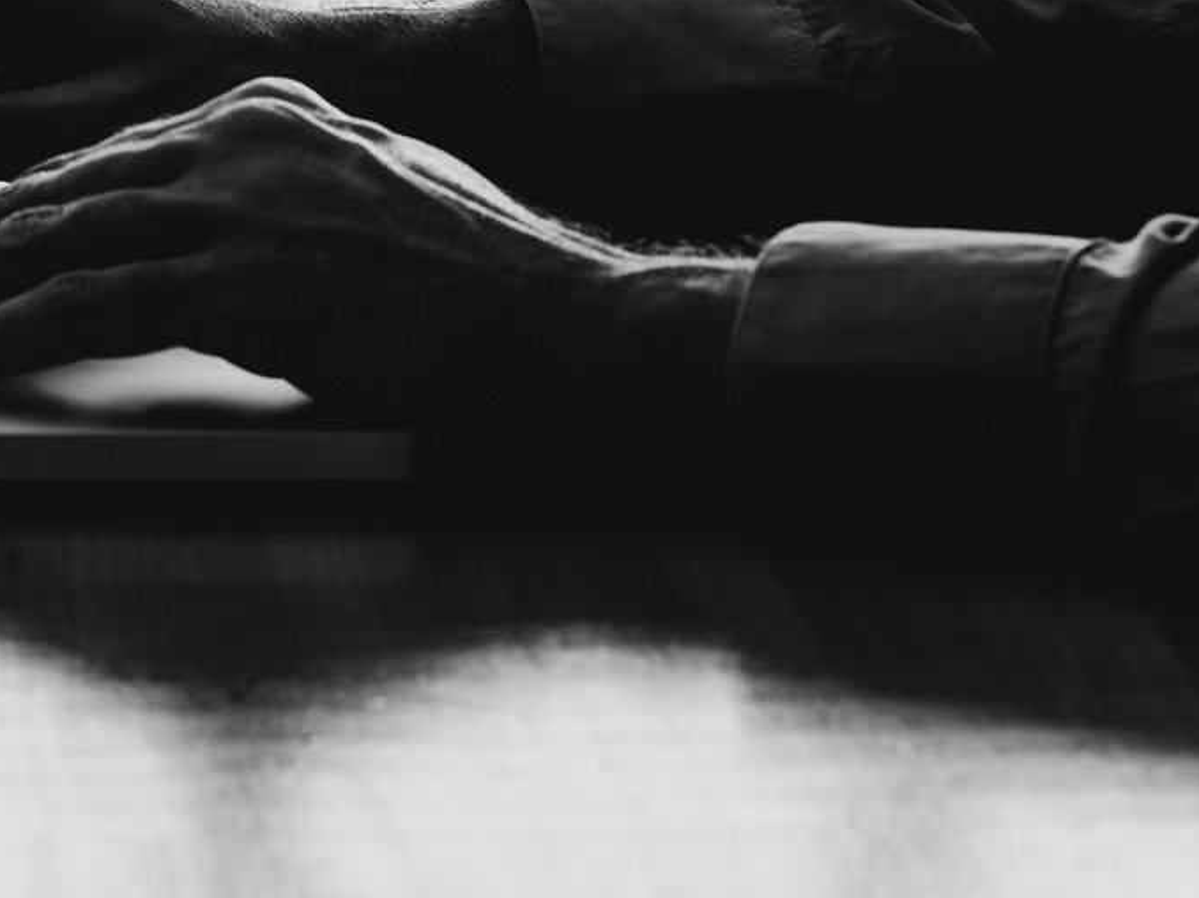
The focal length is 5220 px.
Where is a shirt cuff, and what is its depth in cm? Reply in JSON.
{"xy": [901, 375], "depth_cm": 105.0}
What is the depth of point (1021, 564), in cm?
103.2
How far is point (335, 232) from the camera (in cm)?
106.6
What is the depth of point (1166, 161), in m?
1.248
